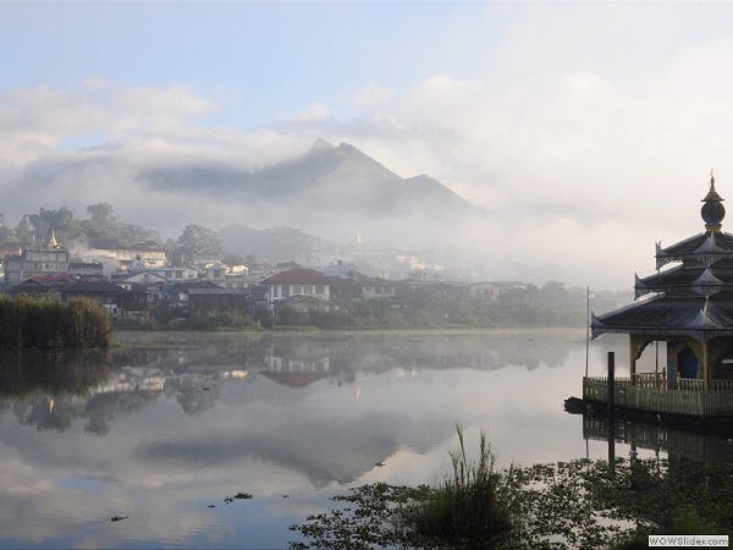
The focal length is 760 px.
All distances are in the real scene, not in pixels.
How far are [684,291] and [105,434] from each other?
21.1 metres

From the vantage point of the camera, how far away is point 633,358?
29.2m

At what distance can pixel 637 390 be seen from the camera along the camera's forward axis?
27.1 meters

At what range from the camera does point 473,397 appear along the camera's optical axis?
35.5 m

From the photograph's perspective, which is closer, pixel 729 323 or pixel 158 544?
pixel 158 544

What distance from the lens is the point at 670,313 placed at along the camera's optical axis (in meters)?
27.2

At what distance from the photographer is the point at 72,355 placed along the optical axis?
165ft

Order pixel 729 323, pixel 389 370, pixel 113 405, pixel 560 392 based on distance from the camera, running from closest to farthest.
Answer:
pixel 729 323 < pixel 113 405 < pixel 560 392 < pixel 389 370

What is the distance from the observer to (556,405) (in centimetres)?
3341

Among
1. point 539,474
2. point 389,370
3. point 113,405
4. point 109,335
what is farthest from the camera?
point 109,335

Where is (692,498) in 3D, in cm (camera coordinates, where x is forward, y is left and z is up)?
(1644, -708, -485)

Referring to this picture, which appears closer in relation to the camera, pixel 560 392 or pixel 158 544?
pixel 158 544

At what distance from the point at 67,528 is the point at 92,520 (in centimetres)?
63

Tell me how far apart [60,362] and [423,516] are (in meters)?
37.2

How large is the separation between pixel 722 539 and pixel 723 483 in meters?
6.87

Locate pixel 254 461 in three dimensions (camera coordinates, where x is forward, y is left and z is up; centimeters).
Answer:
(2109, 312, -520)

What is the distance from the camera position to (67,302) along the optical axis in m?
55.7

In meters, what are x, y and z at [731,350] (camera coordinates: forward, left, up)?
(25.97, -12.52, -2.58)

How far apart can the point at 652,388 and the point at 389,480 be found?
13.2 metres

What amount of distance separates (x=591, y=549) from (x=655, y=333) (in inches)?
605

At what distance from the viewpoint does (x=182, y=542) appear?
46.5ft

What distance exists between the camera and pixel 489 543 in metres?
13.5

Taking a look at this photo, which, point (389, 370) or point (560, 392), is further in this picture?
point (389, 370)
